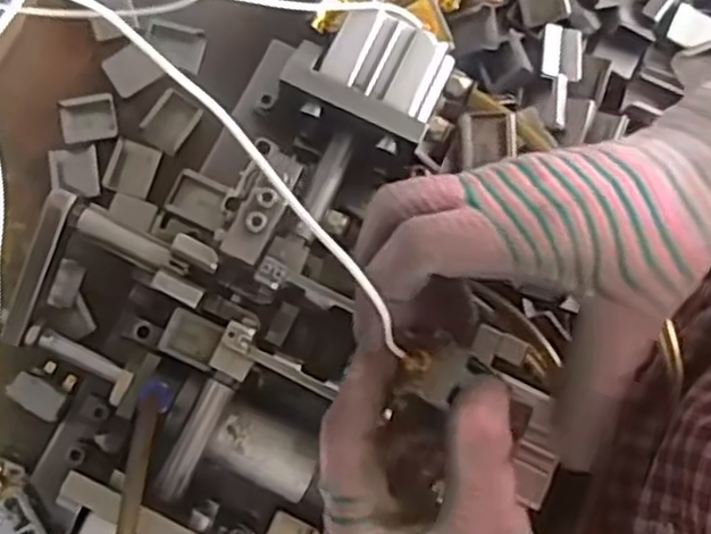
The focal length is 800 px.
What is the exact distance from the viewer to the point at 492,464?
28.1 cm

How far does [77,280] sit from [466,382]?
24.9cm

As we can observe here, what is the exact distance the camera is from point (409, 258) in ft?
0.903

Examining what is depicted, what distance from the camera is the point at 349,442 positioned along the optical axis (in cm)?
29.6

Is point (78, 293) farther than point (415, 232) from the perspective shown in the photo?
Yes

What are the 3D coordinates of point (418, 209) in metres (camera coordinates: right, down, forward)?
(0.022, -0.020, 0.284)

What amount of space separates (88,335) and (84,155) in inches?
4.17

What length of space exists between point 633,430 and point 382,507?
179 mm

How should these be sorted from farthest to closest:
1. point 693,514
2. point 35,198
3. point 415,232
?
point 35,198 > point 693,514 > point 415,232

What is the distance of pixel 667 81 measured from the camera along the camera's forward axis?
478 millimetres

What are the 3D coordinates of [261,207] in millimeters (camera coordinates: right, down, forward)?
(-44, -28, 375)

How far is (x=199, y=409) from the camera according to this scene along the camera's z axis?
0.398m

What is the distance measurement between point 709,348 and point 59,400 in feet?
1.106

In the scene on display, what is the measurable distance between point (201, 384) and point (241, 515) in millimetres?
77

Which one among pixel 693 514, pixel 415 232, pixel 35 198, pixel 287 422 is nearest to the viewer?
pixel 415 232

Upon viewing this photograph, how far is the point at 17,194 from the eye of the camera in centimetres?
45.1

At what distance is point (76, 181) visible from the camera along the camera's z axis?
46.0cm

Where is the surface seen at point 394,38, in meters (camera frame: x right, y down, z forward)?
(0.019, -0.113, 0.396)

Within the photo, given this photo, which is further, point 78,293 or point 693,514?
point 78,293

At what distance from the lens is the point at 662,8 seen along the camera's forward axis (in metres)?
0.479

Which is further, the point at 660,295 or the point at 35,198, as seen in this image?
the point at 35,198

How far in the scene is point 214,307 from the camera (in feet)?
1.315

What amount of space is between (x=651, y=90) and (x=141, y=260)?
0.308 meters
